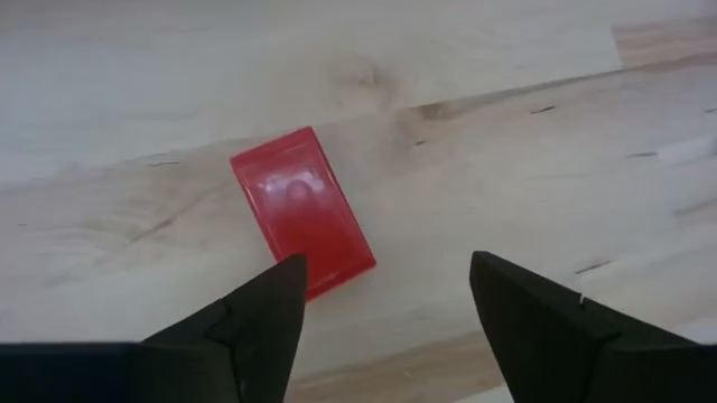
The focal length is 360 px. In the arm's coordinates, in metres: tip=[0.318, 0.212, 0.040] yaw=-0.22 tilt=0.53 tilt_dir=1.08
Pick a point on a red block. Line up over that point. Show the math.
Red block: pixel (282, 169)
Spot straight below the gripper: (371, 266)
Offset right in the image ≈ -0.036 m
Offset up in the image ≈ 0.038 m
Image right, in the arm's axes = (cos(yaw), sin(yaw)) = (cos(-0.22), sin(-0.22)) = (0.976, -0.218)
Image up, in the arm's axes = (-sin(yaw), cos(yaw)) = (0.218, 0.976)
Move = offset right × image right + offset up × image up = -0.036 × (0.976, -0.218) + 0.038 × (0.218, 0.976) = (-0.027, 0.045) m
New position = tip + move = (0.318, 0.212) + (-0.027, 0.045) = (0.291, 0.257) m
Distance to move = √((-0.027)² + 0.045²) = 0.052 m
Lined up already (within 0.02 m)? 0.052 ≥ 0.02, so no
